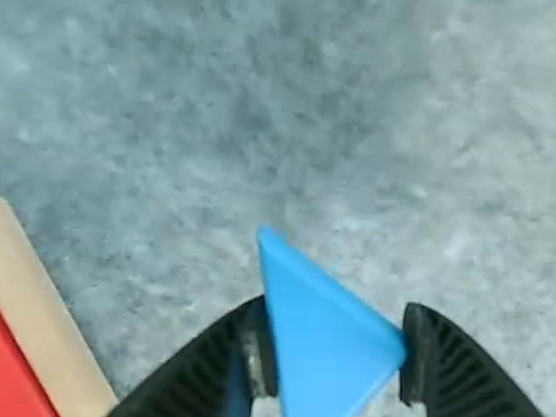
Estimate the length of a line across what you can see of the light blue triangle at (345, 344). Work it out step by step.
Real span: about 2.3 cm
Opposite edges: (275, 354), (403, 337)
Span in pixels = sqrt((403 - 275)^2 + (354 - 337)^2) = 129 px
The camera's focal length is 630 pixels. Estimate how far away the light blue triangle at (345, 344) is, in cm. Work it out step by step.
Distance from the camera = focal length * real span / span in pixels = 630 * 2.3 / 129 = 11.2 cm
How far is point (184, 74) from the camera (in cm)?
14.6
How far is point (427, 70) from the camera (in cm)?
15.4
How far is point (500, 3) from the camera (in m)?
0.153
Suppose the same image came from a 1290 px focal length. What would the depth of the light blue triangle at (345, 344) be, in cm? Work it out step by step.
Distance from the camera = focal length * real span / span in pixels = 1290 * 2.3 / 129 = 23.0 cm
